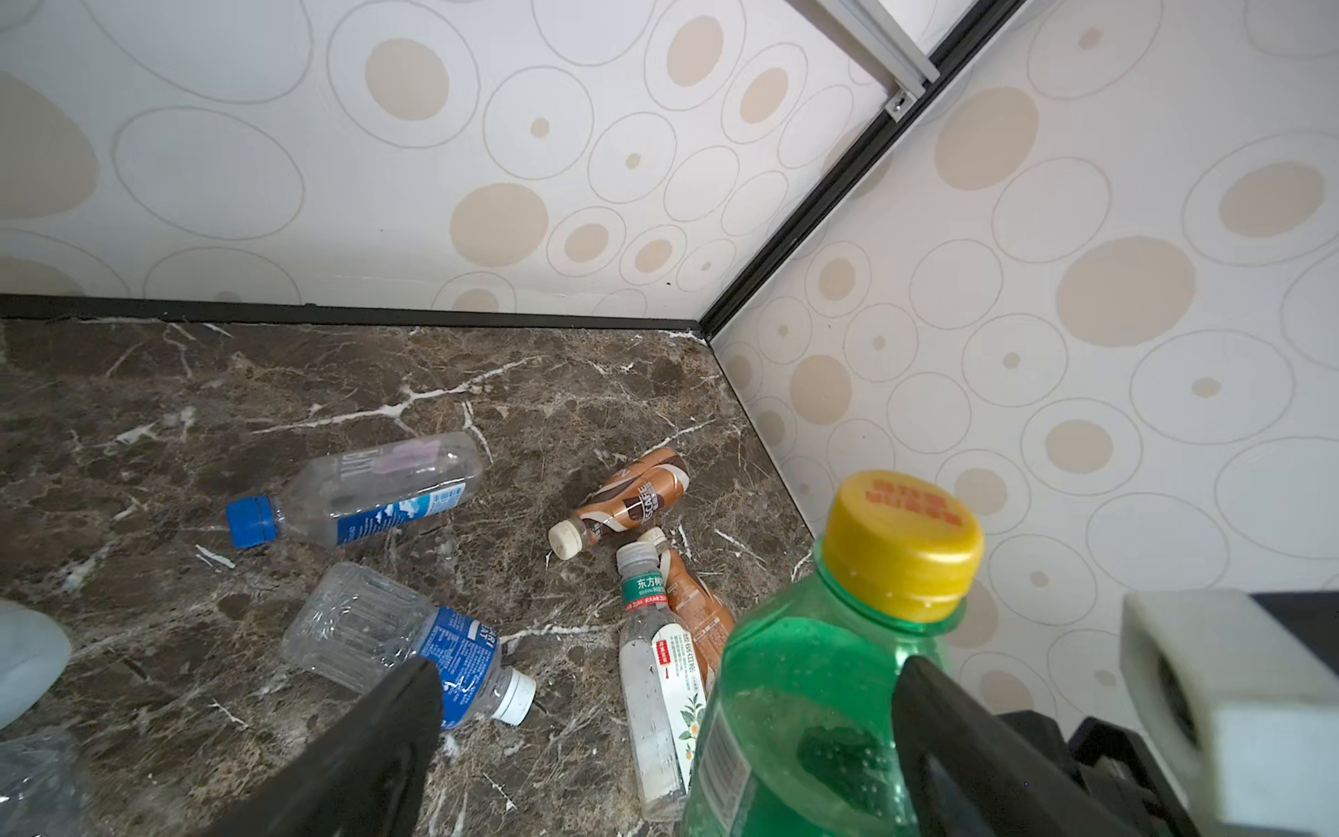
If a line-scan sensor read this frame column by column starting from the right edge, which would it capture first, the yellow cap located at 904,545 or the plastic bottle located at 351,495? the yellow cap
Suppose something hits the yellow cap located at 904,545 on the side next to the plastic bottle located at 351,495. Does the yellow cap located at 904,545 move left or right in the image? right
If the plastic bottle located at 351,495 and the yellow cap located at 904,545 were each laid flat in a case, which would need the shorter case, the plastic bottle located at 351,495 or the yellow cap located at 904,545? the yellow cap
In 'the plastic bottle located at 351,495 is ___ the camera than the yellow cap located at 904,545', which phrase, farther from or closer to, would make the sentence wrong? closer to
